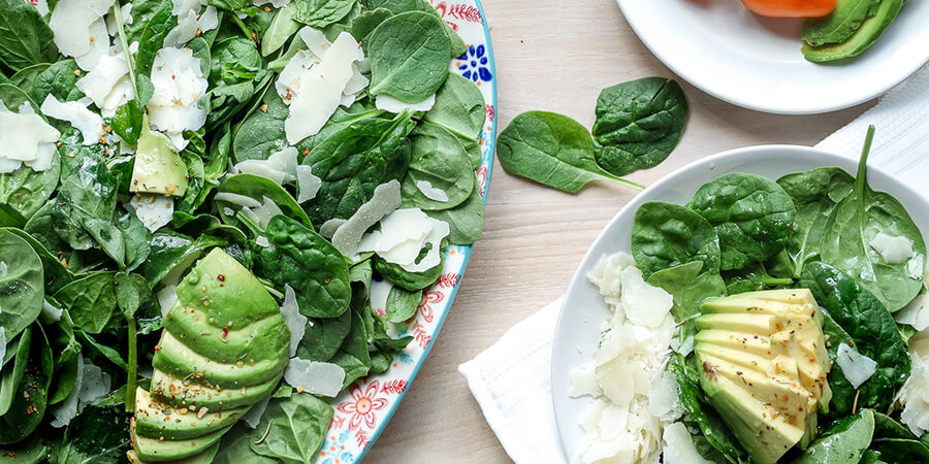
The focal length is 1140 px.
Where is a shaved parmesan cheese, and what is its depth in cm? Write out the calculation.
Location: (316, 81)
Endpoints: (289, 142), (343, 32)
Span in pixels = √((343 − 289)² + (142 − 32)²) = 123 px
Real span ≈ 6.1 cm
Depth = focal length × real span / span in pixels = 1140 × 6.1 / 123 = 56.5 cm
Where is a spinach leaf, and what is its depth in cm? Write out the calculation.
Location: (858, 332)
Endpoints: (825, 264), (885, 408)
Span in pixels = √((885 − 825)² + (408 − 264)²) = 156 px
Real span ≈ 7.6 cm
Depth = focal length × real span / span in pixels = 1140 × 7.6 / 156 = 55.5 cm
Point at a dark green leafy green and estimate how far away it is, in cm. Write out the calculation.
Location: (745, 217)
Endpoints: (706, 183), (781, 249)
Span in pixels = √((781 − 706)² + (249 − 183)²) = 100 px
Real span ≈ 5.0 cm
Depth = focal length × real span / span in pixels = 1140 × 5.0 / 100 = 57.0 cm
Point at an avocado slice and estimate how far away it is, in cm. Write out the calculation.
Location: (206, 393)
Endpoints: (152, 389), (269, 394)
Span in pixels = √((269 − 152)² + (394 − 389)²) = 117 px
Real span ≈ 5.5 cm
Depth = focal length × real span / span in pixels = 1140 × 5.5 / 117 = 53.6 cm
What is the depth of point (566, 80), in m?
0.625
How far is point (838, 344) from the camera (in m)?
0.556
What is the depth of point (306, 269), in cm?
55.0
